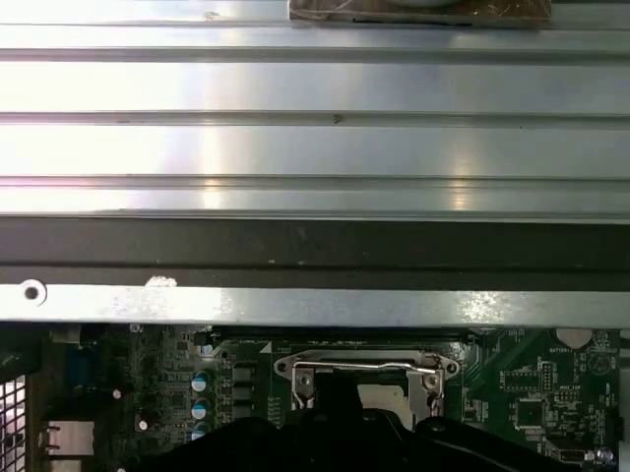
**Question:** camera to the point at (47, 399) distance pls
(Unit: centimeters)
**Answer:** 19.1 centimeters from the camera.

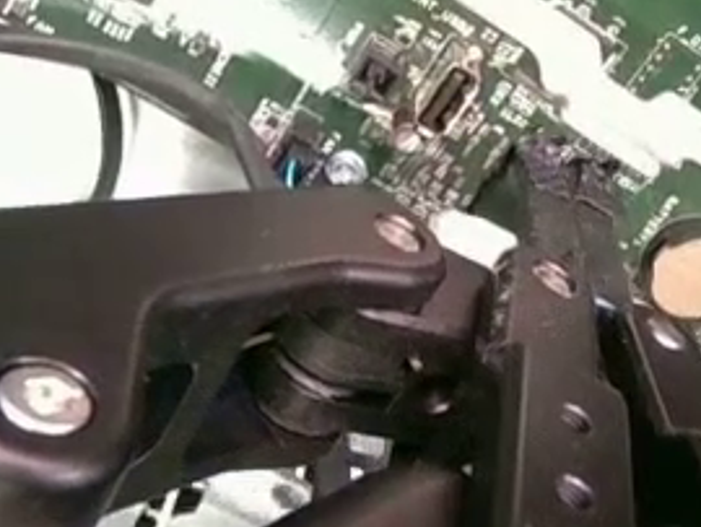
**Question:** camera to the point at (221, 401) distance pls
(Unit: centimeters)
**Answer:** 11.0 centimeters from the camera.

